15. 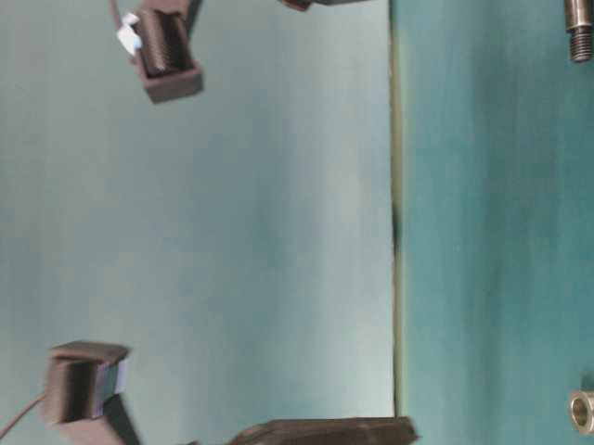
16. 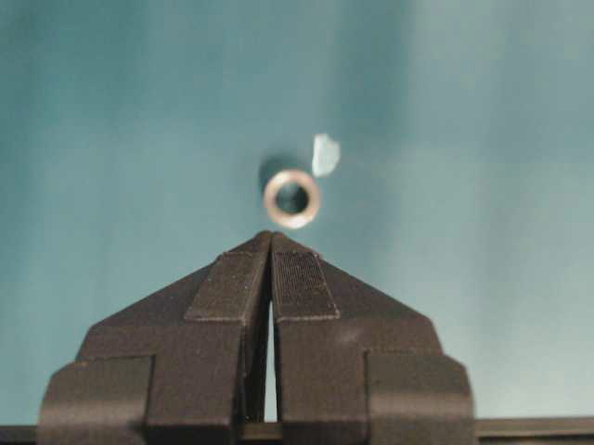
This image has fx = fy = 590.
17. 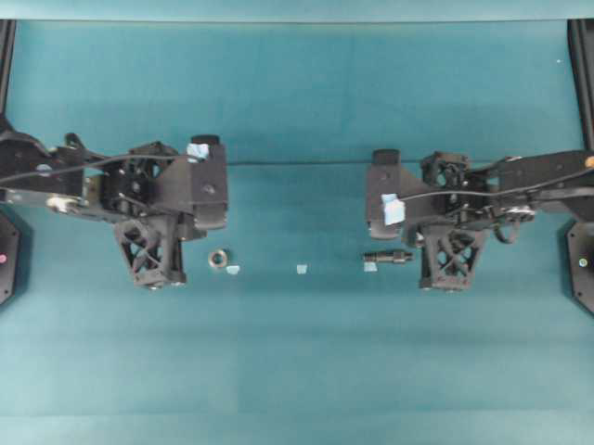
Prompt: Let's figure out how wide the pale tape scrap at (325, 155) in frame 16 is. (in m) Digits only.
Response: 0.013

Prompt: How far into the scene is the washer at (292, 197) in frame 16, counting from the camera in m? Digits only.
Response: 0.264

